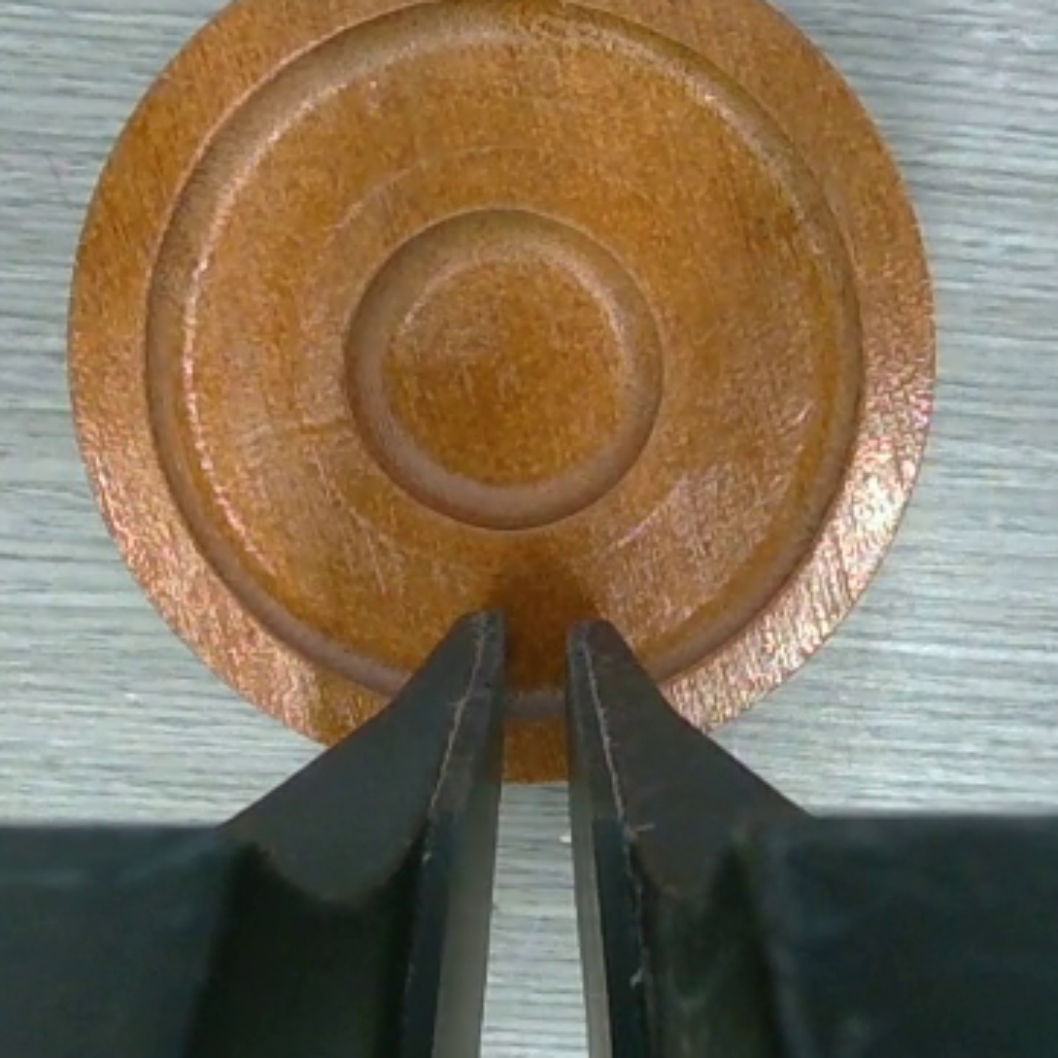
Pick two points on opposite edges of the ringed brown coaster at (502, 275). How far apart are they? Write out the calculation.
Real size ≈ 10.9 cm
Edge pixels: (79, 255), (925, 422)
Apparent size = √((925 - 79)² + (422 - 255)²) = 862 px
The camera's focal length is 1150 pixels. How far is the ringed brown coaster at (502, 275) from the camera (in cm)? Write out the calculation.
Depth = focal length × real size / apparent size = 1150 × 10.9 / 862 = 14.5 cm
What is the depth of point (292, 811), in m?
0.083
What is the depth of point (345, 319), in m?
0.146
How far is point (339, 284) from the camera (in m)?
0.145
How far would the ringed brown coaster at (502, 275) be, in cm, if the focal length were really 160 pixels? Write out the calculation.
Depth = focal length × real size / apparent size = 160 × 10.9 / 862 = 2.0 cm
